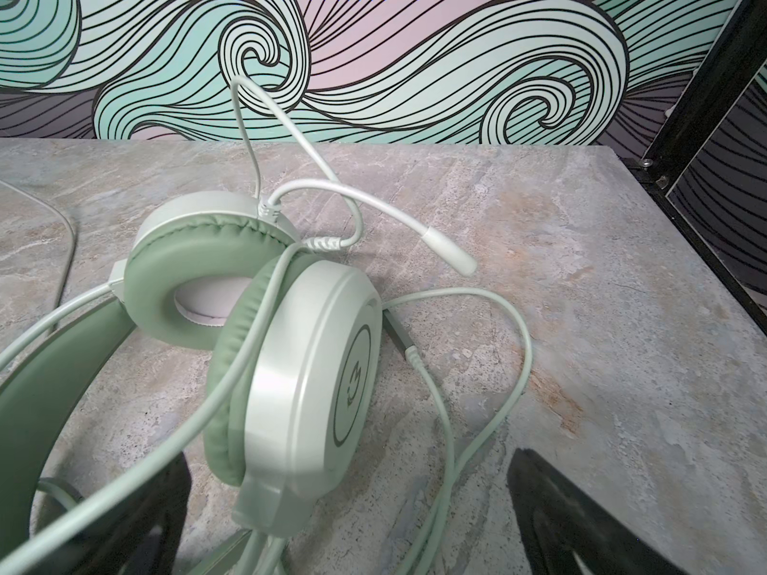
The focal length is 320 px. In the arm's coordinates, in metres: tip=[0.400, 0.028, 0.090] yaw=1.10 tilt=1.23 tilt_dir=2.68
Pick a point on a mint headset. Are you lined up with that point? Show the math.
Mint headset: at (222, 284)
Where the gripper would land if it went straight down: (349, 526)
Offset right in the image ≈ -0.067 m
Offset up in the image ≈ 0.092 m
Image right, in the arm's axes = (cos(yaw), sin(yaw)) = (cos(1.10), sin(1.10)) = (0.454, 0.891)
Image up, in the arm's axes = (-sin(yaw), cos(yaw)) = (-0.891, 0.454)
Move = offset right × image right + offset up × image up = -0.067 × (0.454, 0.891) + 0.092 × (-0.891, 0.454) = (-0.112, -0.018) m
Goal = tip + move = (0.400, 0.028) + (-0.112, -0.018) = (0.288, 0.010) m
Distance to move = √((-0.112)² + (-0.018)²) = 0.113 m
Lined up (within 0.02 m)? 0.113 ≥ 0.02, so no
